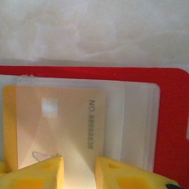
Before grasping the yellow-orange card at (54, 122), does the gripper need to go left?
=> Yes.
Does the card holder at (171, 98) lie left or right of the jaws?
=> Right.
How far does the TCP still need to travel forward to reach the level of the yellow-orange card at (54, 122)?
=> 1.0 cm.
